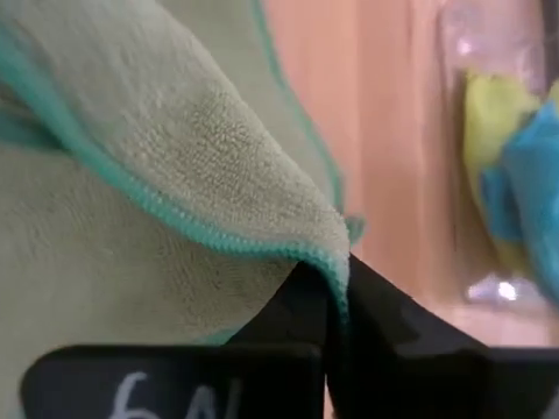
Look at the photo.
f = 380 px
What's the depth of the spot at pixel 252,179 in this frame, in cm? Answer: 10 centimetres.
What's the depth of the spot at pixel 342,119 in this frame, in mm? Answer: 223 millimetres.
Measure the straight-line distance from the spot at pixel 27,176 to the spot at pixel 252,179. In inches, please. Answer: 4 inches.
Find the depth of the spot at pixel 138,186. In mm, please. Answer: 98 millimetres.
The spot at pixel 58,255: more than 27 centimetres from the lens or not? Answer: No.
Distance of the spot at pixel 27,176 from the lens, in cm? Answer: 14 centimetres.
